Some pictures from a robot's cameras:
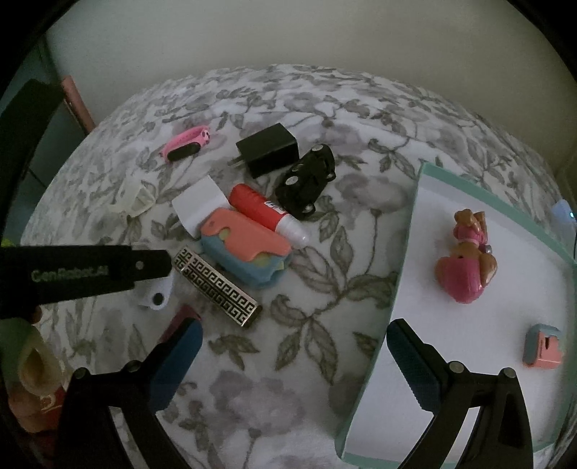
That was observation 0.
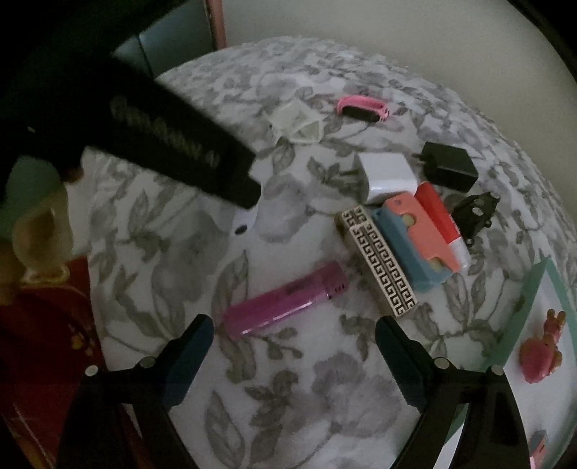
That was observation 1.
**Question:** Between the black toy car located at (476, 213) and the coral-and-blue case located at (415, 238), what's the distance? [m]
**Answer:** 0.063 metres.

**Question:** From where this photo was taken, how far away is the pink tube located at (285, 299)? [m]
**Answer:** 0.132 metres.

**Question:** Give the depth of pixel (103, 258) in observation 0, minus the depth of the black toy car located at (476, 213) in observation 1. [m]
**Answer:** -0.061 metres.

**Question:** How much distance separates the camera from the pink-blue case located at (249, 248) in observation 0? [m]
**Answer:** 0.153 metres.

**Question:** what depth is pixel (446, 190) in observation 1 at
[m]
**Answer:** 0.174 metres.

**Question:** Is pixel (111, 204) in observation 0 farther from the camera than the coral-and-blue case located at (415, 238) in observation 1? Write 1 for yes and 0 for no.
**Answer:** 1

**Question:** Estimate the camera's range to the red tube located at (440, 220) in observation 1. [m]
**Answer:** 0.139 metres.

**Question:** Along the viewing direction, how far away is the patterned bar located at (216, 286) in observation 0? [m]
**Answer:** 0.148 metres.

